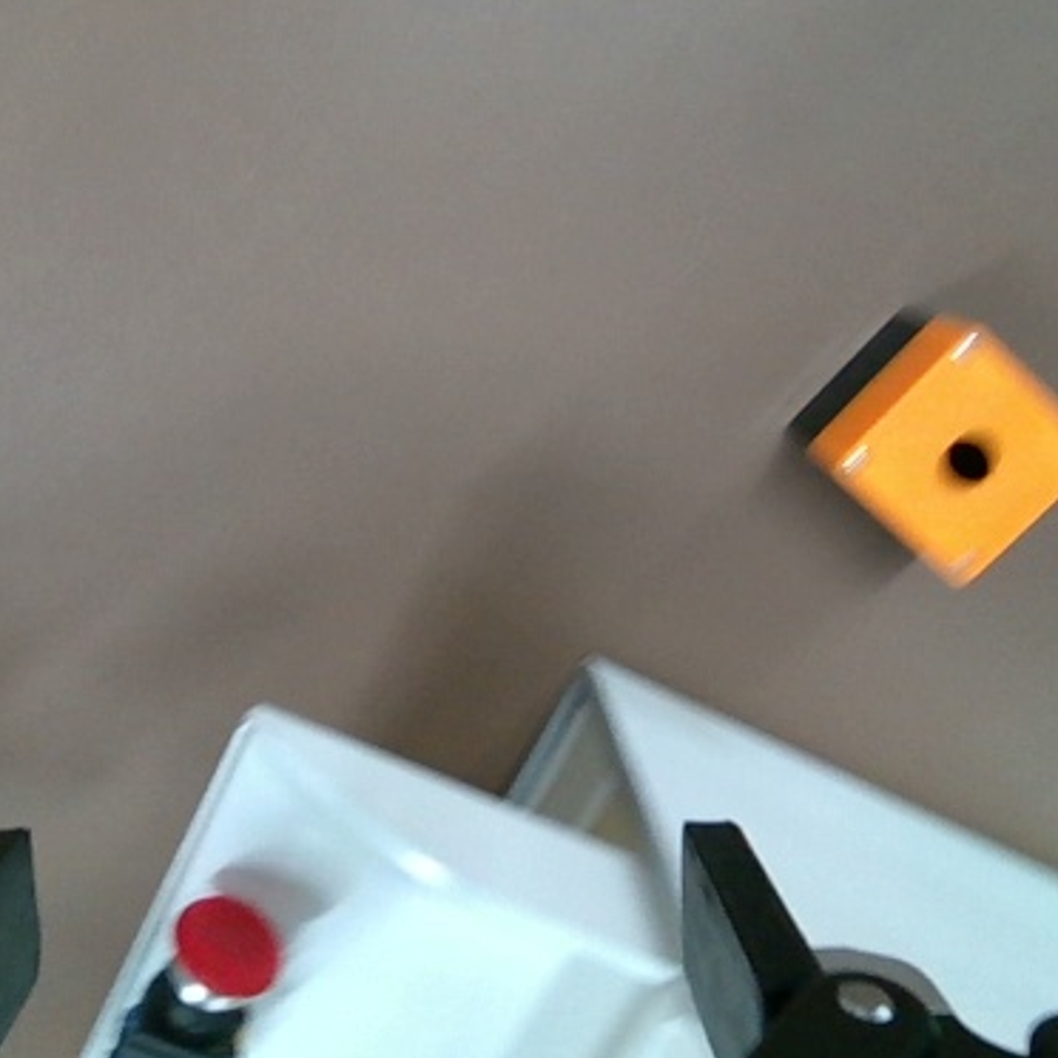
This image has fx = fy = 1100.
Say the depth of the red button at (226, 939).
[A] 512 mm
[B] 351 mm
[B] 351 mm
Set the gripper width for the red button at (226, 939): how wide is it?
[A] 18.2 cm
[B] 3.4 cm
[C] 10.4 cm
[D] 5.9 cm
[B] 3.4 cm
